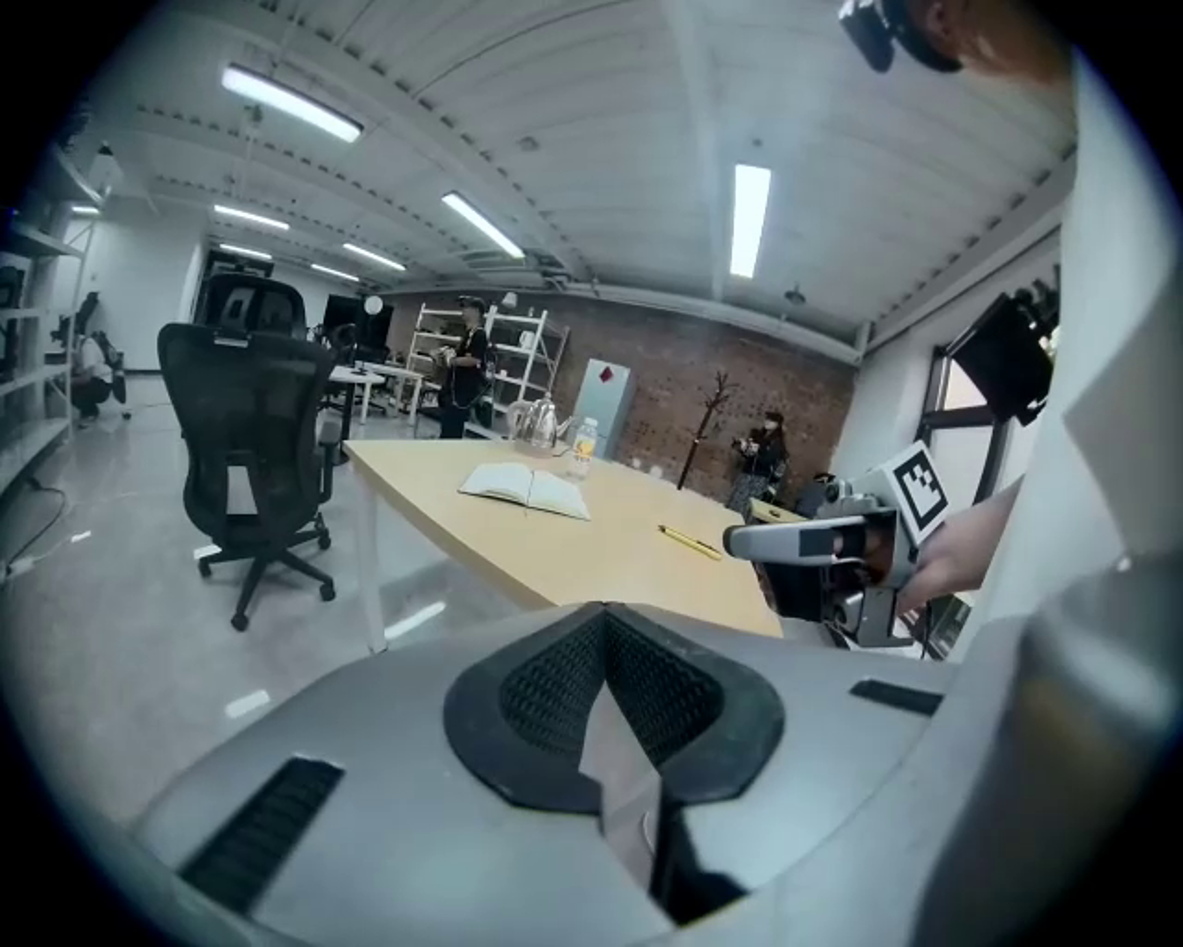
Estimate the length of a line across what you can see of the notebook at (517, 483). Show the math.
Physical span ≈ 27.7 cm
Opposite edges: (471, 473), (583, 499)
Apparent span = √((583 − 471)² + (499 − 473)²) = 115 px
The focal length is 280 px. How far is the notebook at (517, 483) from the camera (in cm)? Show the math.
Distance = focal length × physical span ÷ apparent span = 280 × 27.7 ÷ 115 = 67.4 cm
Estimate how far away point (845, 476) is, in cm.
233.5
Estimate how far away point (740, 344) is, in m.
3.010
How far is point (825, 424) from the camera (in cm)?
272.5
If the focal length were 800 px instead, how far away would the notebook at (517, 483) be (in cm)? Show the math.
Distance = focal length × physical span ÷ apparent span = 800 × 27.7 ÷ 115 = 192.7 cm
